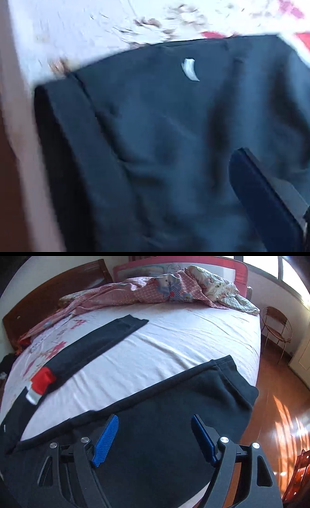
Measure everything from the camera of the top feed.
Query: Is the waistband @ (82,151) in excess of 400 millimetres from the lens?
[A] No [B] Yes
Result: [A]
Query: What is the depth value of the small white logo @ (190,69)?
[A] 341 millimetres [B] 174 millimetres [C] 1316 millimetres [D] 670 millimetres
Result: [A]
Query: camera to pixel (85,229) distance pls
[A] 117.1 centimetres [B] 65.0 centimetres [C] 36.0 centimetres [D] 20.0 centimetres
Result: [D]
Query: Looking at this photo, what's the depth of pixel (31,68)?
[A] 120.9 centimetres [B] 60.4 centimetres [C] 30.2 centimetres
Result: [C]
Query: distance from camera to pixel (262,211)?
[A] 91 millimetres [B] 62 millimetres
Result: [A]
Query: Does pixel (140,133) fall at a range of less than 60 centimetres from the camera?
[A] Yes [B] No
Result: [A]
